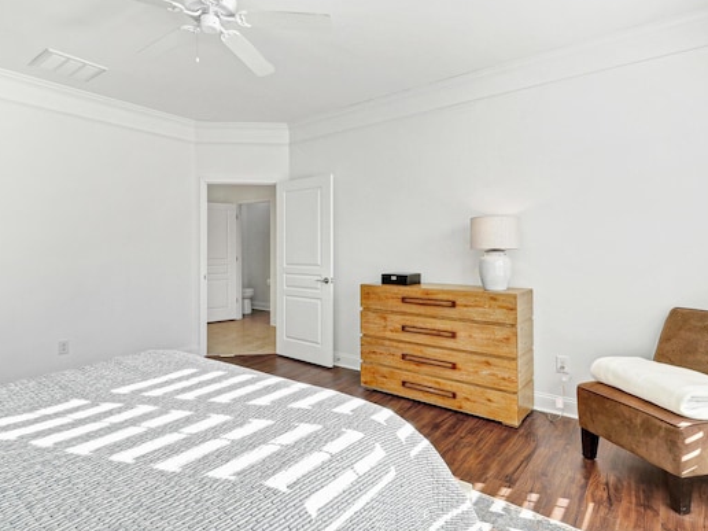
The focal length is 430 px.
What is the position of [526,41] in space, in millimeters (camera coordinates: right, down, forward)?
(1158, -1521, 3038)

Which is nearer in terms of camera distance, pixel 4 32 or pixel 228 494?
pixel 228 494

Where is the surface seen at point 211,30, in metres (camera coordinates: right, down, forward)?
(-0.78, -1.28, 2.29)

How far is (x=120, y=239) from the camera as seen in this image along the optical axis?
3.95 m

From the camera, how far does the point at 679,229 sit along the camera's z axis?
2856 mm

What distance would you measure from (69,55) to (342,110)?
2368 millimetres

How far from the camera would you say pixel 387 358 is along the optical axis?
352 cm

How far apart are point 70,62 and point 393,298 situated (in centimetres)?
304

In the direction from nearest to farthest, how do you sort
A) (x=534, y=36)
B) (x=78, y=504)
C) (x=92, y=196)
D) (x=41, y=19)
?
(x=78, y=504) < (x=41, y=19) < (x=534, y=36) < (x=92, y=196)

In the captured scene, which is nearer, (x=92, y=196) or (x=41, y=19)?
(x=41, y=19)

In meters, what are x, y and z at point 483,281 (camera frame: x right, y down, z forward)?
(0.95, 0.12, 3.24)

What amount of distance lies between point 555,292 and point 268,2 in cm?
273

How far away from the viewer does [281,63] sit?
3235 millimetres

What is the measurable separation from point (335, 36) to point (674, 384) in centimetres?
273

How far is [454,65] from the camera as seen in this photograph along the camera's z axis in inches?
133

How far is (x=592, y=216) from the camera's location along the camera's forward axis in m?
3.12

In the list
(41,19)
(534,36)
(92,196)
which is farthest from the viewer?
(92,196)

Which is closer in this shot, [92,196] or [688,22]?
[688,22]

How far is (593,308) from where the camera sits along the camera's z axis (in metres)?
3.12

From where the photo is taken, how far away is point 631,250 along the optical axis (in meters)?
2.99

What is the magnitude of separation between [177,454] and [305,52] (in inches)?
112

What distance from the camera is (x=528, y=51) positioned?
3.19 meters

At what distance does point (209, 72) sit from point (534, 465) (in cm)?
351
